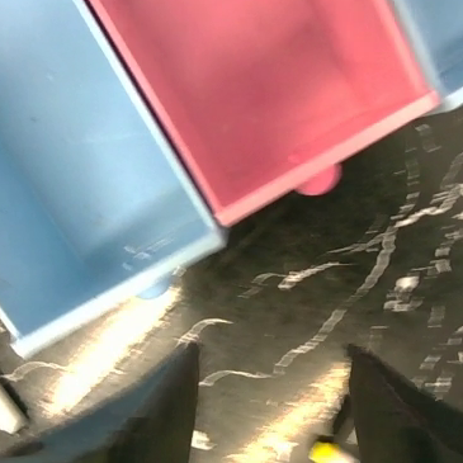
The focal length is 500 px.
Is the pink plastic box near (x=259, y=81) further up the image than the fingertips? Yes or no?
Yes.
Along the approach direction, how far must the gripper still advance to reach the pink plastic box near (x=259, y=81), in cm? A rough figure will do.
About 12 cm.
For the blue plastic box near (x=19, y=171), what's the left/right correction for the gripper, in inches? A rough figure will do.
Left 4 in.
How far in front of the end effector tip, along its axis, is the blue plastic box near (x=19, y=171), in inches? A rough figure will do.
About 4 in.
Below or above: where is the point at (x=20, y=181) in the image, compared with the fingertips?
Above.
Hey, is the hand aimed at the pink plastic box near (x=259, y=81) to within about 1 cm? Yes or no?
No.
